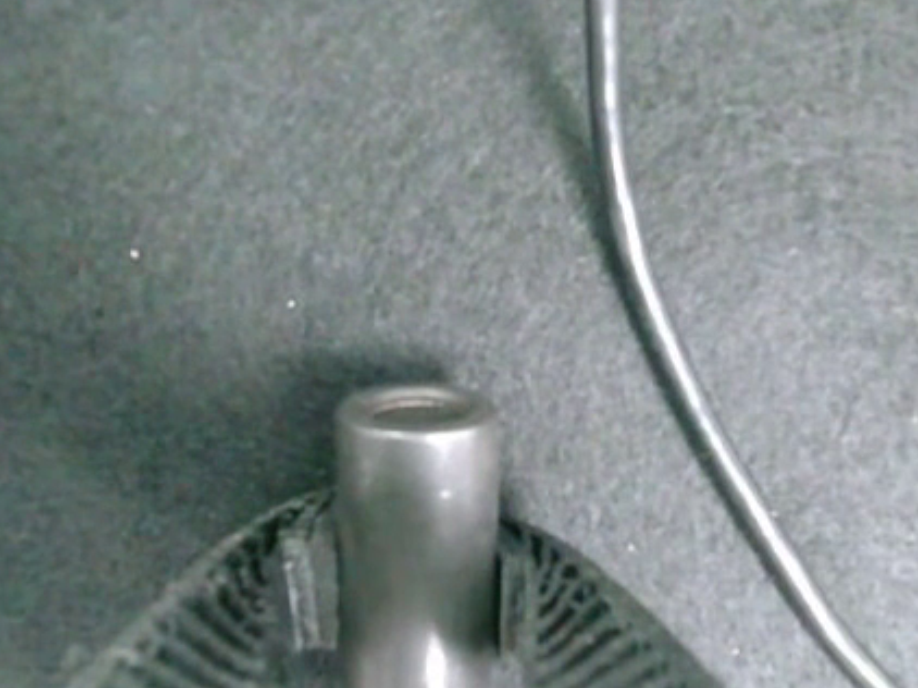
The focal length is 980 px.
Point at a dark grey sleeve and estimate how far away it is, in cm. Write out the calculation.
Pixel: (416, 512)
Edge pixels: (340, 551), (497, 558)
Span in the image = sqrt((497 - 340)^2 + (558 - 551)^2) = 157 px
Actual span: about 1.8 cm
Distance from the camera = focal length * actual span / span in the image = 980 * 1.8 / 157 = 11.2 cm
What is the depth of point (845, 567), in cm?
12.6
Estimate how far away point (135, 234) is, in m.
0.12
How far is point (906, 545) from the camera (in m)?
0.13
